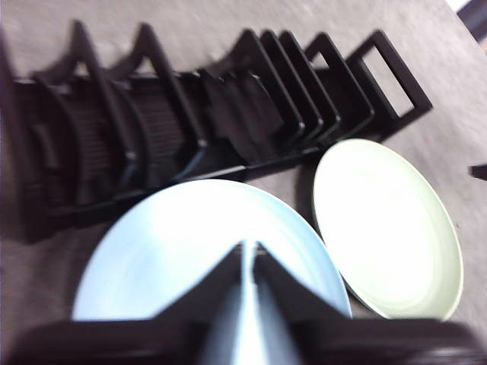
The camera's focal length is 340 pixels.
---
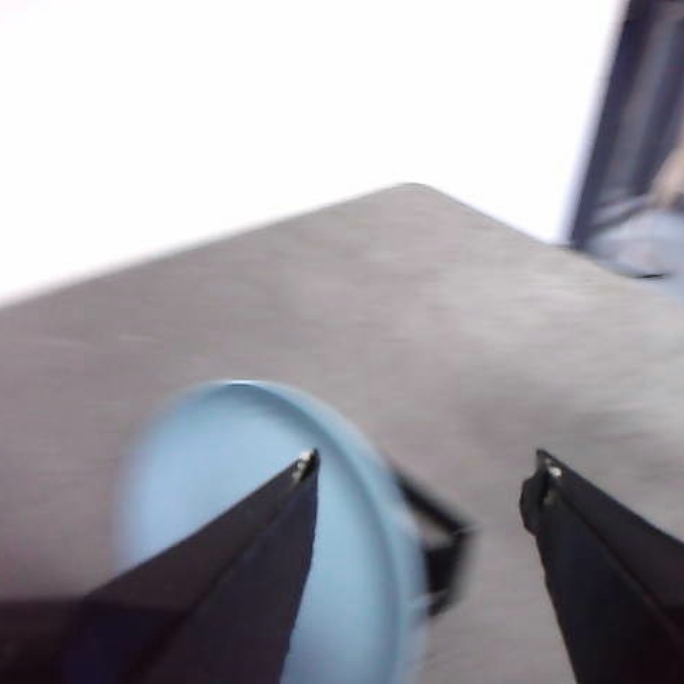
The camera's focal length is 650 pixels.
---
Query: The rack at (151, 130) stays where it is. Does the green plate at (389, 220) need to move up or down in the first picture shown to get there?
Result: up
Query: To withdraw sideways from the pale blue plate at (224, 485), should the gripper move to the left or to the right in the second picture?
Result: right
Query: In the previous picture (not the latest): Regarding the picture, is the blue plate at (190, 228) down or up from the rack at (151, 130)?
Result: down
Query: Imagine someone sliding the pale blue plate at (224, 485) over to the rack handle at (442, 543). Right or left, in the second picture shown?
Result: right
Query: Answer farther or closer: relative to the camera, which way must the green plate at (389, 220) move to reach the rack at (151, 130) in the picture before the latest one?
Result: closer
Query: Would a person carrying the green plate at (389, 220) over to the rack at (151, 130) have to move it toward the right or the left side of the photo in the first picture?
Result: left
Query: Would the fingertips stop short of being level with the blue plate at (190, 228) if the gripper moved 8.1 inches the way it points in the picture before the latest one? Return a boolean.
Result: false
